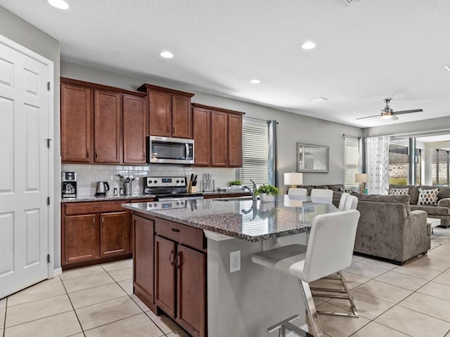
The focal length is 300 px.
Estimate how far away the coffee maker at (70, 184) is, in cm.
393.2
